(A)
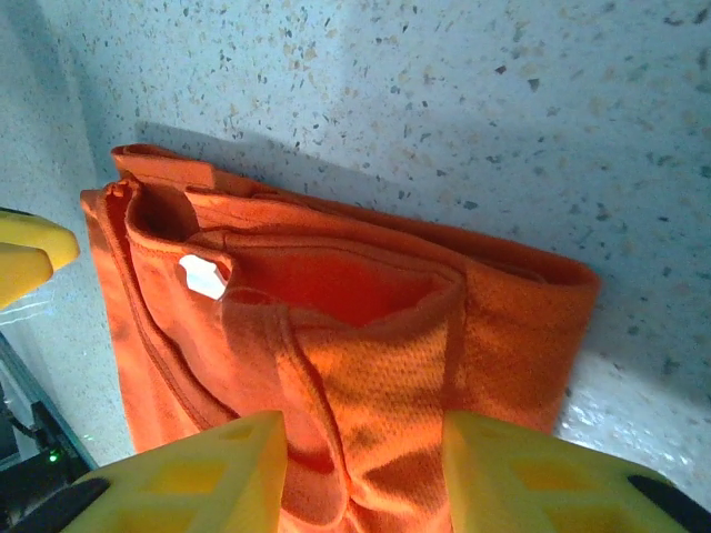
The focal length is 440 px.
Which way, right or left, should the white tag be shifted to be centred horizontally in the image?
right

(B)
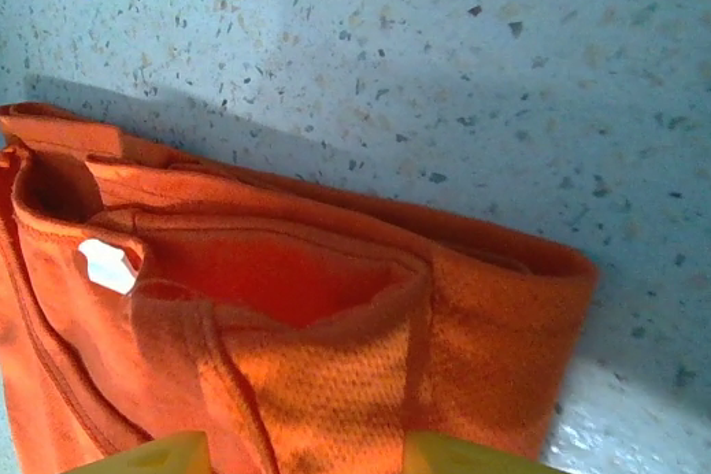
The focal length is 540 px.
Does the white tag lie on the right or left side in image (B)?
left

